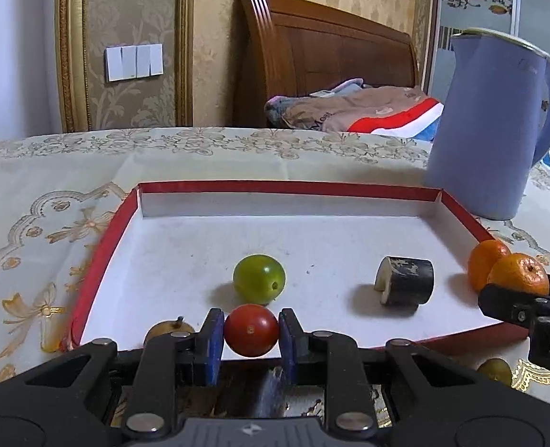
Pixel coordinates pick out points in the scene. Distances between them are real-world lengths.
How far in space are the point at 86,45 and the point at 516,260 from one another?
91.9 cm

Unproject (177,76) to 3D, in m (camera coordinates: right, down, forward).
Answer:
(-0.282, -0.437, 0.966)

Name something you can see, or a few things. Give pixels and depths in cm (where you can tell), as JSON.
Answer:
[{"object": "orange", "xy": [519, 273], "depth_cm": 17.4}, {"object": "small red tomato", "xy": [251, 329], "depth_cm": 13.5}, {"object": "dark cut cylinder", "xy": [405, 280], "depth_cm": 23.0}, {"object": "yellow-green fruit", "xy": [494, 369], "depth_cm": 17.5}, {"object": "red-rimmed tray", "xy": [287, 188], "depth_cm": 33.7}, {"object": "small brown fruit", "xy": [163, 330]}]

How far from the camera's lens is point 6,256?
0.824ft

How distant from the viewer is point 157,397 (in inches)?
2.61

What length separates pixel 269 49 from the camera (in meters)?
1.13

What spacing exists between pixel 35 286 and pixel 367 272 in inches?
10.42

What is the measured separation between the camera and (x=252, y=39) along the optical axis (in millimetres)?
1100

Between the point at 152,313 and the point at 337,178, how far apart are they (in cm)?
30.1

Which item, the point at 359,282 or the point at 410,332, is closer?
the point at 410,332

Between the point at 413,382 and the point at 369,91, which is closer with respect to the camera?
the point at 413,382

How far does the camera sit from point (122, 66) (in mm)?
802

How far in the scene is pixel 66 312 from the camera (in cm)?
20.7

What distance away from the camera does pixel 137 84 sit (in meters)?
0.87

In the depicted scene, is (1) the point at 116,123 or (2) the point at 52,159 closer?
(2) the point at 52,159

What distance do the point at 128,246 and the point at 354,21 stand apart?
70.13 inches

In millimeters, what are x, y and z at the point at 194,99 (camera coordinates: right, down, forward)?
(-258, -406, 1094)

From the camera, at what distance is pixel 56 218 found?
1.028ft
